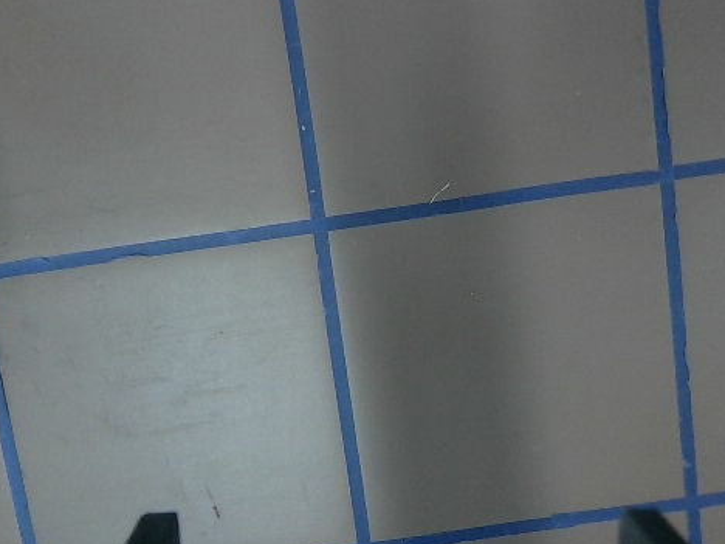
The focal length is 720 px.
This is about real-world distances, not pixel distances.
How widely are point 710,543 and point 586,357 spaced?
17.0 centimetres

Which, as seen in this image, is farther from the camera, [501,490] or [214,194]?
[501,490]

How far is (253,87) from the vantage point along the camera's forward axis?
47.9 cm

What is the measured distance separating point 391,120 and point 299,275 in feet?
0.403

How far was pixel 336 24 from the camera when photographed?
18.73 inches

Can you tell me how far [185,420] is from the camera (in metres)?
0.506

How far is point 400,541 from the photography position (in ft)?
1.718

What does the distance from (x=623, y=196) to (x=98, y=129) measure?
36.1 cm

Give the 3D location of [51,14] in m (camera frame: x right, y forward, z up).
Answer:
(-0.206, 0.468, 0.171)

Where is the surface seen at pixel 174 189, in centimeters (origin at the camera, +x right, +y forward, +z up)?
(-12.8, 48.5, 5.6)

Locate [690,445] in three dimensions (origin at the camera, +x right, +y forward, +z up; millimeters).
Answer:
(235, 522, -125)

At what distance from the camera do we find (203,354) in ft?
1.642

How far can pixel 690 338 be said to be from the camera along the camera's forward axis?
0.512 m

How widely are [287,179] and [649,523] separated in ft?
1.252

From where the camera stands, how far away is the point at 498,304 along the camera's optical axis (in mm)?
504

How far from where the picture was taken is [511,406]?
514mm

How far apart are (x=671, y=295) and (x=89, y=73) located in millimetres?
427

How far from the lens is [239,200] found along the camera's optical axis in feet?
1.601

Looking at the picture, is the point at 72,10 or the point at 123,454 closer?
the point at 72,10

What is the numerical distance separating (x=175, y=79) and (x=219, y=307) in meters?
0.157
